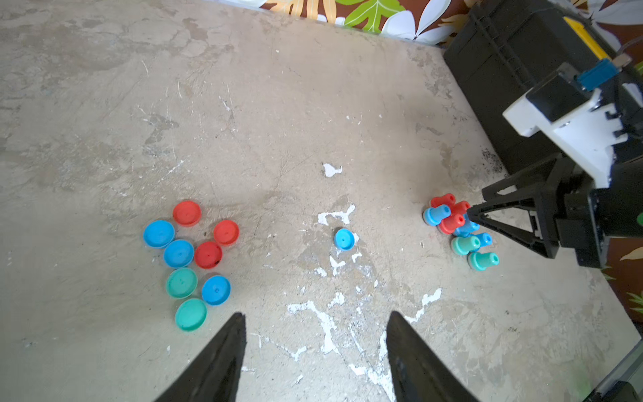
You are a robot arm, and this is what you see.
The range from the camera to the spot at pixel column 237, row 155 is 291 millimetres.
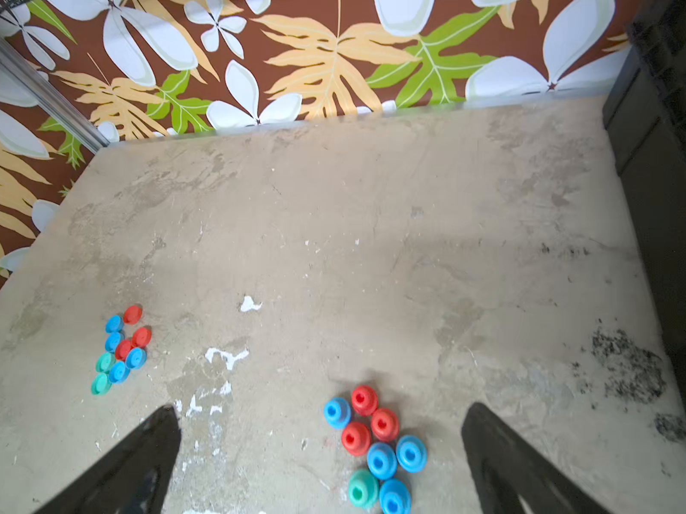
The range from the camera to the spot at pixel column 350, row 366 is 316 millimetres.
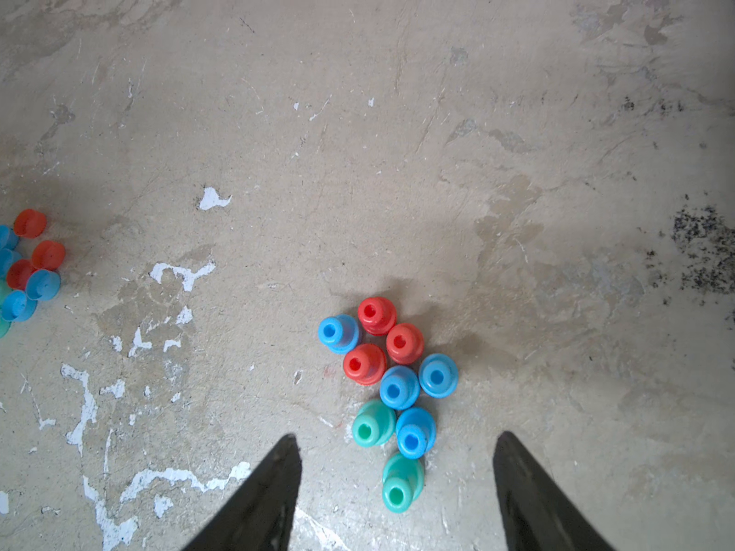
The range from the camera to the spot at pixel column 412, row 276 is 232 millimetres.
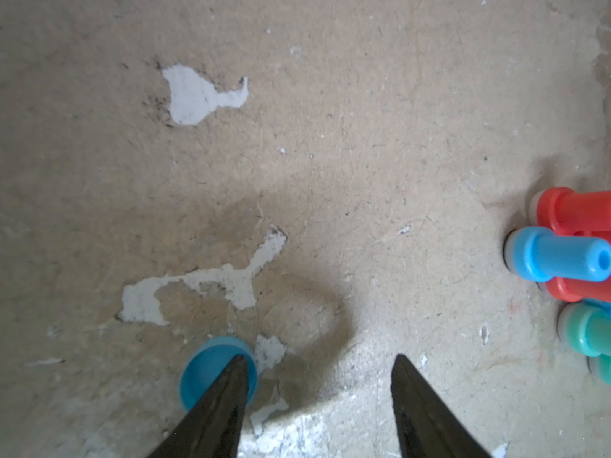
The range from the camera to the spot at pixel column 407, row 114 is 119 millimetres.
